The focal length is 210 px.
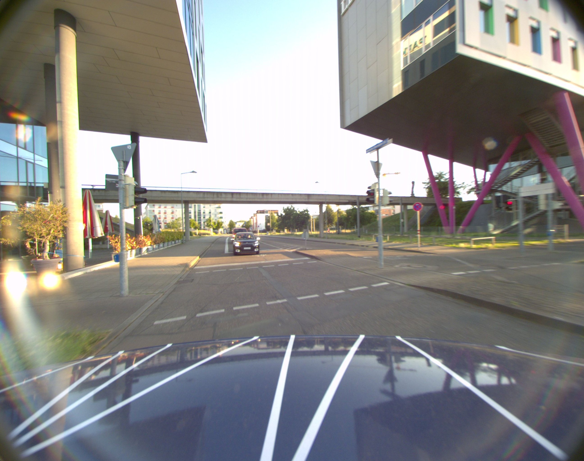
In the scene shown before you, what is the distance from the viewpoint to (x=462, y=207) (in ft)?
126

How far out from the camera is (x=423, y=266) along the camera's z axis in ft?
26.1

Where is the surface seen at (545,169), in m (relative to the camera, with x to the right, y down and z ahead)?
(27.71, -6.92, 22.52)

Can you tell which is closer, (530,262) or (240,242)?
(530,262)

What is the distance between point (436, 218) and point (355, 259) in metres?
41.0

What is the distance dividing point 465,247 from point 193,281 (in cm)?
1685

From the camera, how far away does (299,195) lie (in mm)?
32107

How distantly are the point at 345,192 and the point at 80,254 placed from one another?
32.6 meters

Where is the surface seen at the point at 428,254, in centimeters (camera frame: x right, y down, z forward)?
(830, 136, 1261)

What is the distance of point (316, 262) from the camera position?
9727 millimetres

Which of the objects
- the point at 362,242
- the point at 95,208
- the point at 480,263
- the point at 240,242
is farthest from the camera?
the point at 362,242

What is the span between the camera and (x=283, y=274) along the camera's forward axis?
308 inches

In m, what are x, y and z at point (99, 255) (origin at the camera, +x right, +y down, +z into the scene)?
(-16.22, 1.90, 17.15)

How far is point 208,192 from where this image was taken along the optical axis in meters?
28.1

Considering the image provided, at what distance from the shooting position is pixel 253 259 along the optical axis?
39.6 feet

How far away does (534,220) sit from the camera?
27.6 metres

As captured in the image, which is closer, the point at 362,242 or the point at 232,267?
the point at 232,267

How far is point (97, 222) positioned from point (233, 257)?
10268 millimetres

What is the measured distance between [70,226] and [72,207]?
2.53 ft

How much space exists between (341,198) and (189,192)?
2305 centimetres

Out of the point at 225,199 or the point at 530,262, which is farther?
the point at 225,199

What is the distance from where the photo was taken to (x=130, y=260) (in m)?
11.6

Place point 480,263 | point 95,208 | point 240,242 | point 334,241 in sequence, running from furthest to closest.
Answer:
point 334,241 → point 95,208 → point 240,242 → point 480,263
